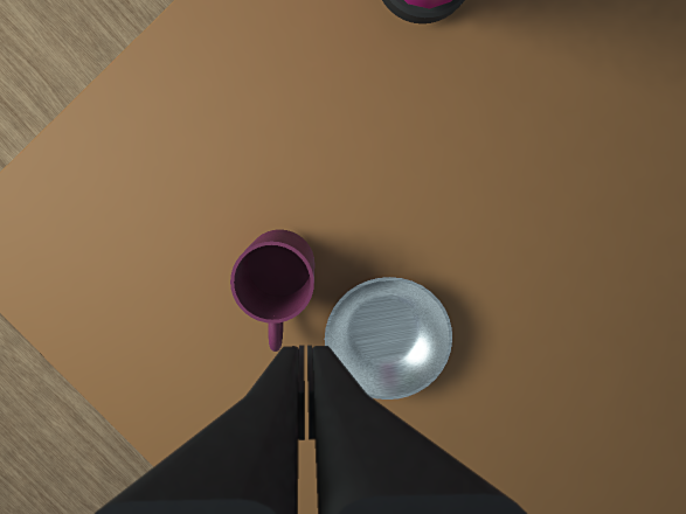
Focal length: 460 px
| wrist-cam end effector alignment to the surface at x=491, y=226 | Right 18.3 cm / up 1.6 cm. |
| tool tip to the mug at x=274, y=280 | 30.5 cm. |
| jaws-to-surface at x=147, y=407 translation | Left 16.4 cm / down 17.4 cm / forward 31.2 cm. |
